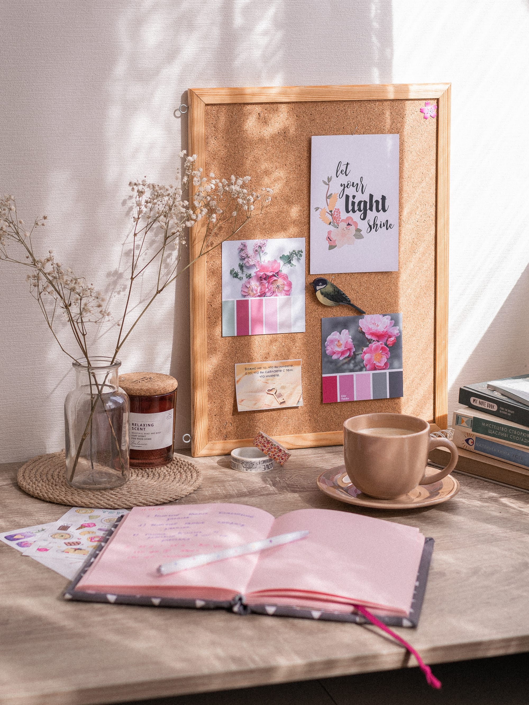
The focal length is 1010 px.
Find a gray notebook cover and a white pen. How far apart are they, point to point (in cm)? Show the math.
Gray notebook cover: pixel (240, 598), depth ~ 82.2 cm
White pen: pixel (229, 552), depth ~ 87.0 cm
Difference in the image plane ~ 3.0 cm
Depth difference = 87.0 - 82.2 = 4.8 cm
Straight-line distance = sqrt(difference in the image plane**2 + depth difference**2) = sqrt(3.0**2 + 4.8**2) = 5.7 cm
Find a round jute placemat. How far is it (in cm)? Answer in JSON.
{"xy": [123, 497], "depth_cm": 102.7}
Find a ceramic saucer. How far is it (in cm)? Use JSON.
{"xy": [409, 500], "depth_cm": 100.8}
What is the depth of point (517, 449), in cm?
108.4
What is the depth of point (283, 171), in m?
1.174
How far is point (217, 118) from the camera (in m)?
1.148
